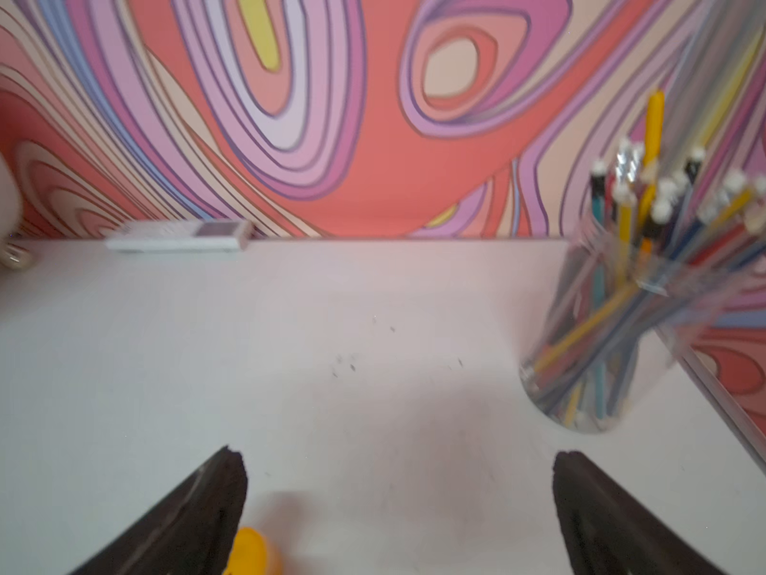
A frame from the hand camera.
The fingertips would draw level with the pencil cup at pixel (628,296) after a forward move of 9 cm.
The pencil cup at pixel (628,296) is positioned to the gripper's right.
